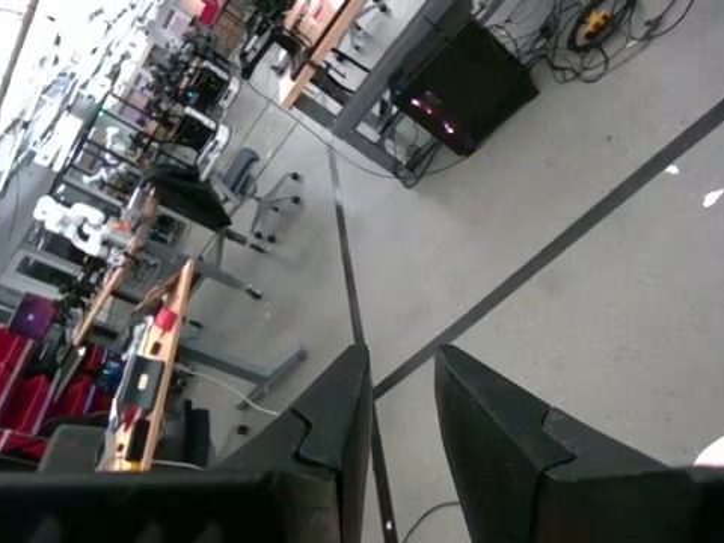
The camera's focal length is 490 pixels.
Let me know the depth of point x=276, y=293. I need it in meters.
3.5 m
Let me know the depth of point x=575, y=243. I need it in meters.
1.7 m
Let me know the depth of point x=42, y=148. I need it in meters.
4.5 m
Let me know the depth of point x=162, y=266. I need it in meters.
3.4 m
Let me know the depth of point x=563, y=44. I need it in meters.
2.1 m
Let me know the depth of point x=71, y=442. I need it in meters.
2.4 m
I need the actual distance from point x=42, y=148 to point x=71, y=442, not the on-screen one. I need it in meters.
3.4 m
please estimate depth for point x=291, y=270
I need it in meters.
3.5 m
